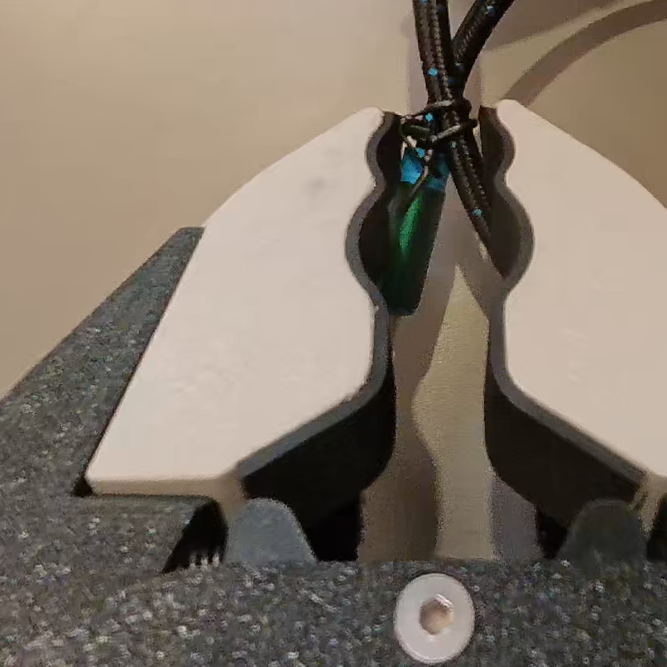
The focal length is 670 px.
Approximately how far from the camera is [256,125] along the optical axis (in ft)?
0.579

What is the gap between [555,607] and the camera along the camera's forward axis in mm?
55

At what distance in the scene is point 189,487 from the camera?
71mm

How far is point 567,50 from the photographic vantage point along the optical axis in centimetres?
16.6

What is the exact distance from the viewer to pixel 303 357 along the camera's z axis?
0.080 meters

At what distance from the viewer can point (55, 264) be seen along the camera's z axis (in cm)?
18.0
